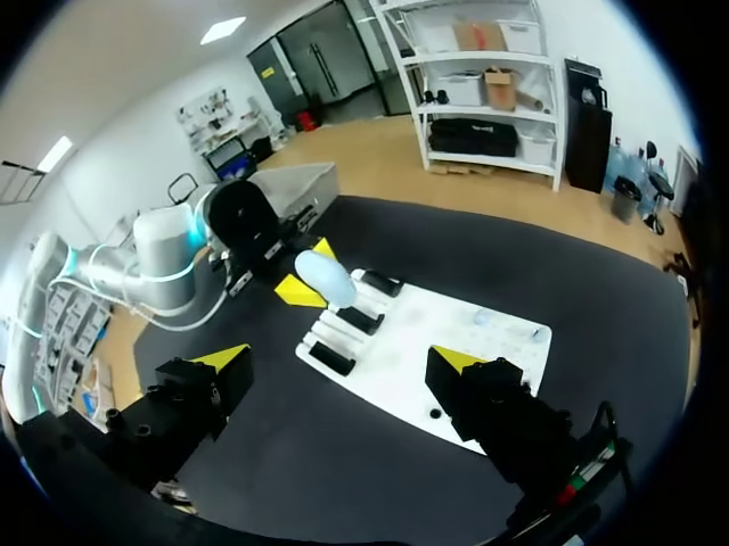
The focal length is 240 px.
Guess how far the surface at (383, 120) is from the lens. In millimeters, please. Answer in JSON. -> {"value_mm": 3267}
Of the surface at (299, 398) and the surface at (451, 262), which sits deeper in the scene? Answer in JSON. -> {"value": "surface at (451, 262)"}
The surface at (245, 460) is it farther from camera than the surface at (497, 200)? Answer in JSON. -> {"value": false}
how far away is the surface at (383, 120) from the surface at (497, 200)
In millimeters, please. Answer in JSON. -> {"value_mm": 2675}
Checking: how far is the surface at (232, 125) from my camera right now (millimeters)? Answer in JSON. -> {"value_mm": 3677}
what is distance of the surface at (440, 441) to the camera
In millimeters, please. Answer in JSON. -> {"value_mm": 184}
